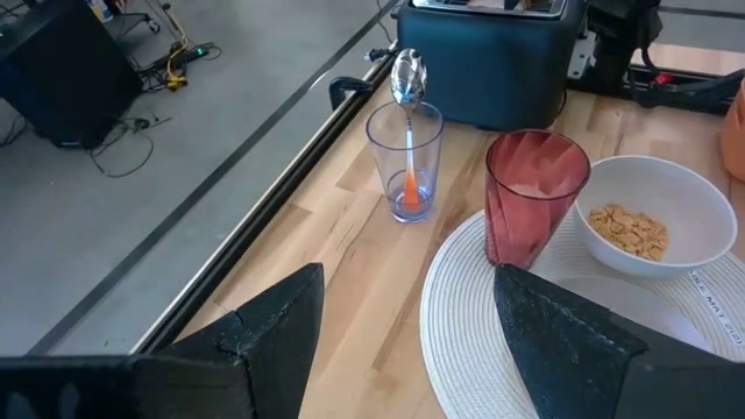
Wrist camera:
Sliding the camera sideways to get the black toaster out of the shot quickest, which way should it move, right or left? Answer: left
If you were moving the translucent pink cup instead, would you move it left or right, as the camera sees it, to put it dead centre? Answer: left
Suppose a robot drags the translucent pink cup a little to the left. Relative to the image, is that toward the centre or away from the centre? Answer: toward the centre
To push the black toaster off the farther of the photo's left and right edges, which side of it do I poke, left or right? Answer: right
